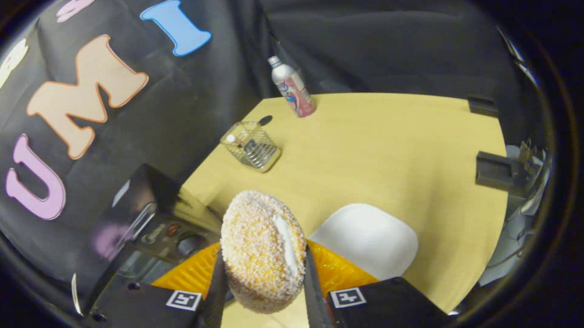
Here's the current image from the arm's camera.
Prompt: Could you figure out which of the black toaster oven at (x=141, y=225) and the white plate at (x=368, y=237) is farther away?
Response: the white plate

Prompt: What is the true 3D distance from the white plate at (x=368, y=237) to the wooden table at (x=407, y=147)? Write numbers in words.
Response: nineteen centimetres

Prompt: Let me know the depth of the pink label at (x=292, y=88). Write numbers in words.
Response: forty-seven centimetres

